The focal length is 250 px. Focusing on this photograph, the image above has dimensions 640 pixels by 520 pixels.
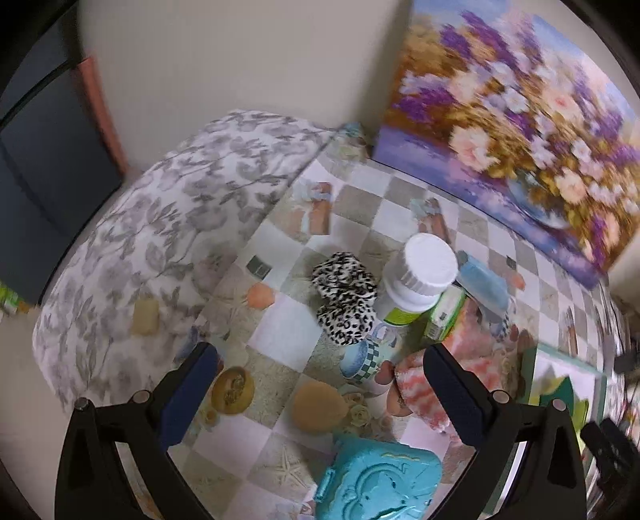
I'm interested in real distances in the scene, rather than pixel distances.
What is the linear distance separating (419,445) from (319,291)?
20.3 cm

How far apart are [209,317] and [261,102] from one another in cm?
50.7

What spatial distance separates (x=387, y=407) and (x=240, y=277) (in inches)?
8.22

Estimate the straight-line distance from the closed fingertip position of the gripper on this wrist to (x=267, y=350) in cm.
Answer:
12.7

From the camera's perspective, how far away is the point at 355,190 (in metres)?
0.35

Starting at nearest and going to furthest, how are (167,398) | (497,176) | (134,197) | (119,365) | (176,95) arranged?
(167,398)
(119,365)
(497,176)
(134,197)
(176,95)

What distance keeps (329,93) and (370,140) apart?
0.13m

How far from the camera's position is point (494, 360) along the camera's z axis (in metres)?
0.24

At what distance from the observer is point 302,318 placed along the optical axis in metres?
0.26

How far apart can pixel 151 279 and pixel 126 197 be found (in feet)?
0.72

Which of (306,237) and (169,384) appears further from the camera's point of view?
(306,237)

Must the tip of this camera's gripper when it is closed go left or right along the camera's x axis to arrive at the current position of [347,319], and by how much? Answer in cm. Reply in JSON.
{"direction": "right", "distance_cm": 2.7}

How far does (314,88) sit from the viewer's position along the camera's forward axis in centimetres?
39.8

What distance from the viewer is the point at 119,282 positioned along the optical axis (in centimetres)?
26.1

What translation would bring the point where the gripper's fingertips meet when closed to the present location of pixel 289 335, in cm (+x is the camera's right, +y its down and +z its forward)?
(-3.0, 2.8, 11.7)

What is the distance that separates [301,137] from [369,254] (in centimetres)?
28.5

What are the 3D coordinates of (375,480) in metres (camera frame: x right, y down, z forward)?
(0.036, 0.133, 0.115)

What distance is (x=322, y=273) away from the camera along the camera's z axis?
0.830 feet

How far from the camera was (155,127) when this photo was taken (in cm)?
65.6

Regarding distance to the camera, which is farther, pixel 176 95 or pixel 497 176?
pixel 176 95

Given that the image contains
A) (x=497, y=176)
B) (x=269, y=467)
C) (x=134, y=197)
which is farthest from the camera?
(x=134, y=197)

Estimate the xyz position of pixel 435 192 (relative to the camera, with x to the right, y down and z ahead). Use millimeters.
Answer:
(198, -141, 369)

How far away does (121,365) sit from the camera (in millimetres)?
210

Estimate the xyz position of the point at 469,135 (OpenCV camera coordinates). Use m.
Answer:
(0.237, -0.219, 0.285)

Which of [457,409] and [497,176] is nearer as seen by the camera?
[457,409]

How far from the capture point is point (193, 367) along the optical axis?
0.273 ft

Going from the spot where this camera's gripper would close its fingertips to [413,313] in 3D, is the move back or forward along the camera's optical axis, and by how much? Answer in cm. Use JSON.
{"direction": "forward", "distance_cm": 8.0}
